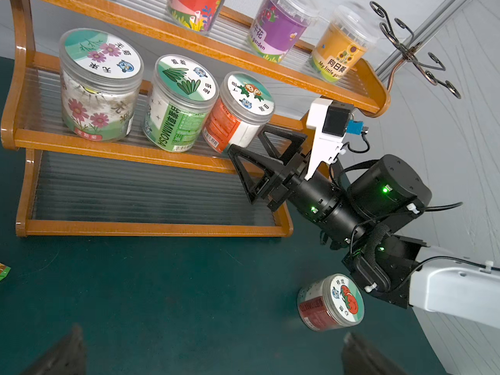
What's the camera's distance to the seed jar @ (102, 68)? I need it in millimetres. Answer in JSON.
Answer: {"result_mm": 263}
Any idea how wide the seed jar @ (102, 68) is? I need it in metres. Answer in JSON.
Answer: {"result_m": 0.080}
